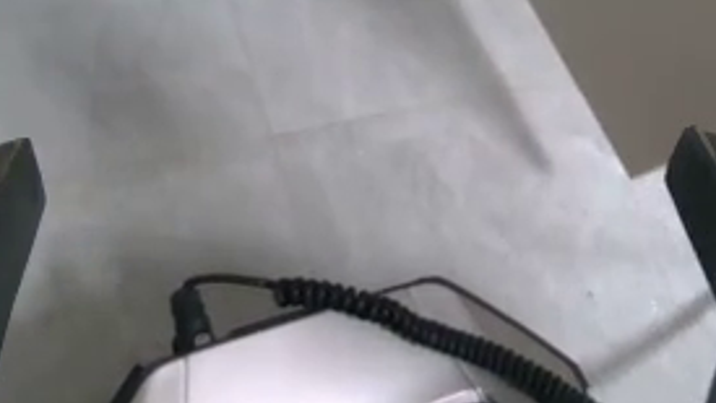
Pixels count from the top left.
point (519, 115) vs point (287, 380) depth delta - 43.4 cm
point (490, 191) vs point (102, 253) depth delta - 17.8 cm
point (331, 183) vs point (311, 349) depth delta - 31.3 cm
point (305, 22) camera depth - 94.6 cm
distance point (331, 183) to point (311, 349) - 33.7 cm
3D distance between point (519, 115) and point (102, 253) - 51.0 cm
